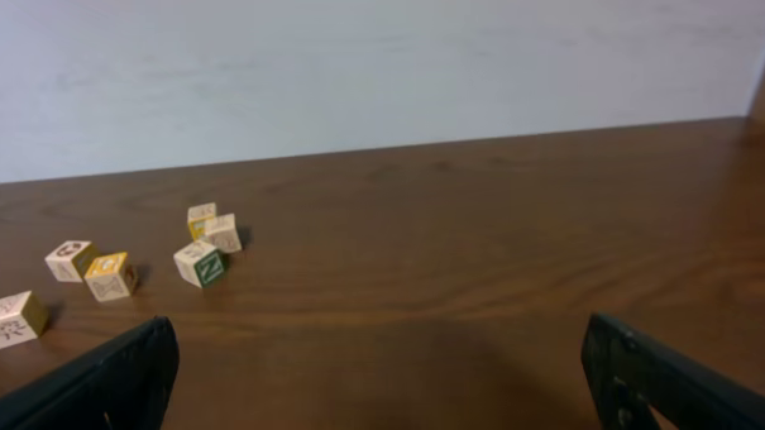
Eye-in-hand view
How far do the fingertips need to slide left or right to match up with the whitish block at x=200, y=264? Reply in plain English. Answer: 6.2 in left, more or less.
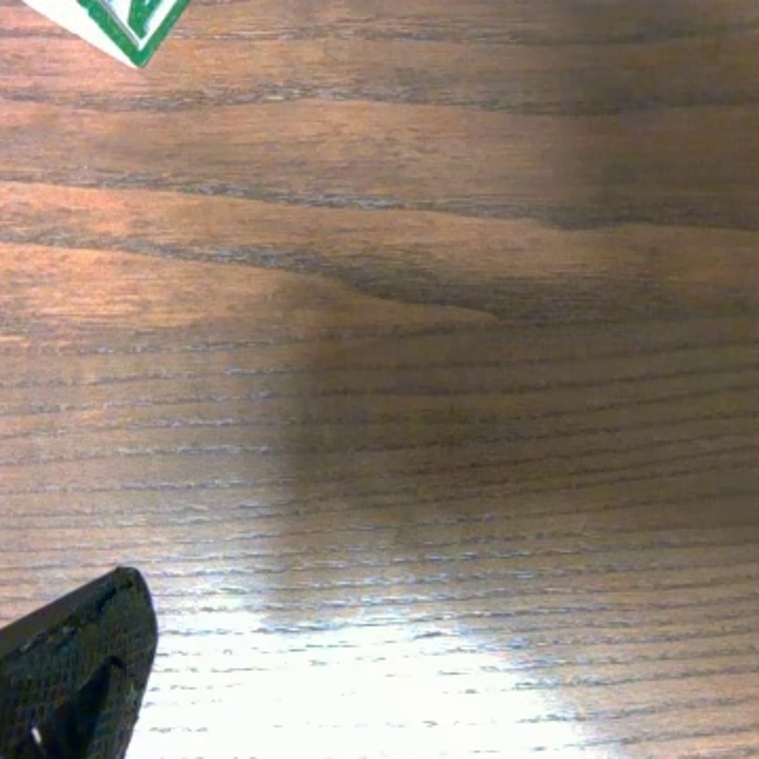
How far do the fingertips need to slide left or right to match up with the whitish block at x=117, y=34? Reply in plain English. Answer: 3.1 in left, more or less.
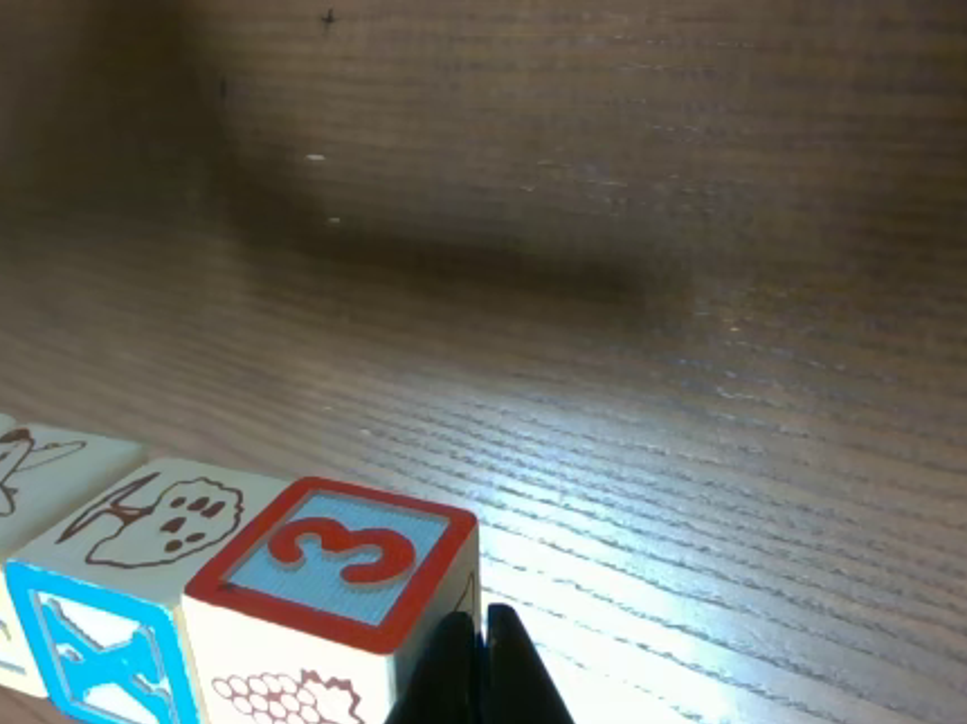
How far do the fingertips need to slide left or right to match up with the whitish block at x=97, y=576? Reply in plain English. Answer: 2.0 in left, more or less.
